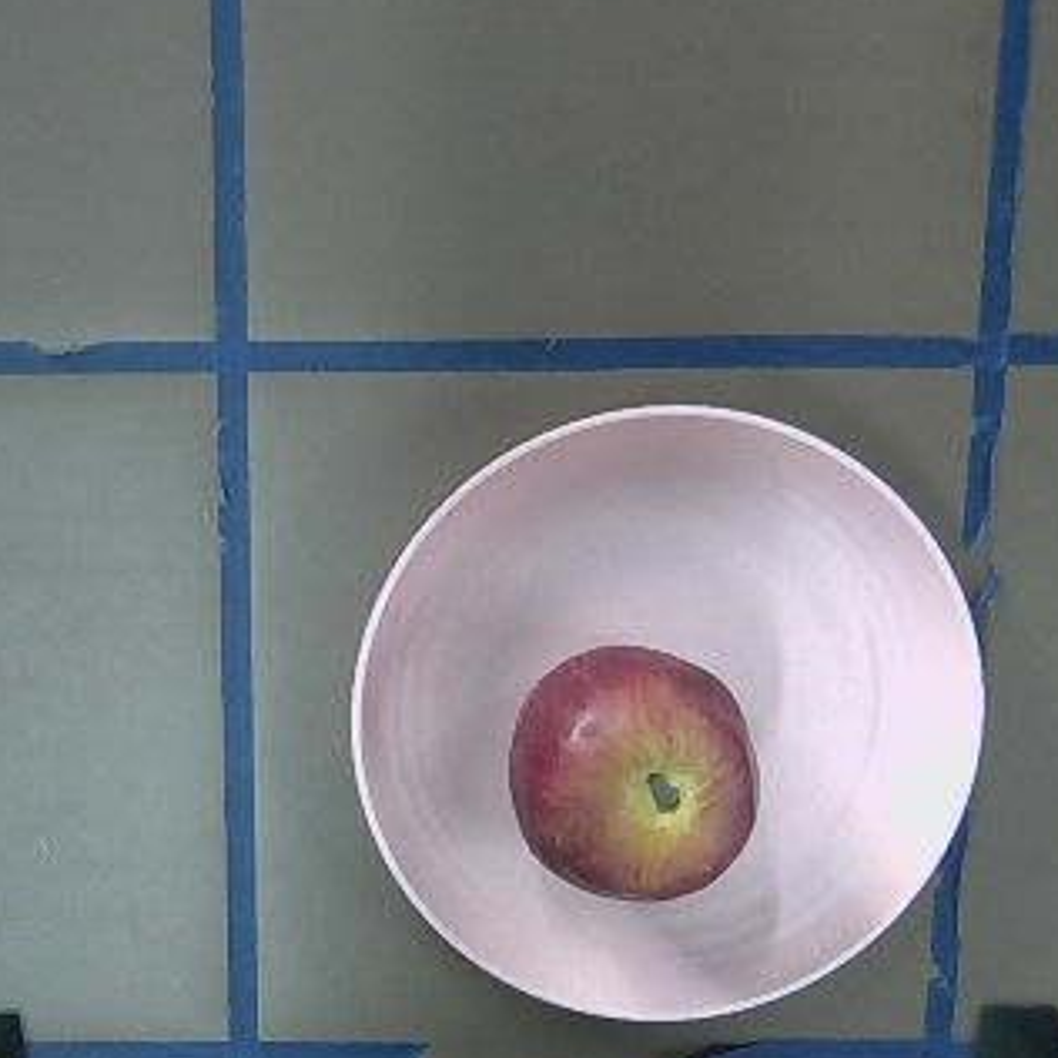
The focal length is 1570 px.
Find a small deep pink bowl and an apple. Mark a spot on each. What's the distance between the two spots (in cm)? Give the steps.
Small deep pink bowl: at (714, 540), depth ≈ 49.3 cm
Apple: at (634, 768), depth ≈ 44.0 cm
Difference across the image ≈ 7.6 cm
Depth difference = 49.3 − 44.0 = 5.3 cm
Distance = √(difference across the image² + depth difference²) = √(7.6² + 5.3²) = 9.3 cm
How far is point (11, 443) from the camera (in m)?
0.496
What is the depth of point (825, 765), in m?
0.509
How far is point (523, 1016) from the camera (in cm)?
53.3
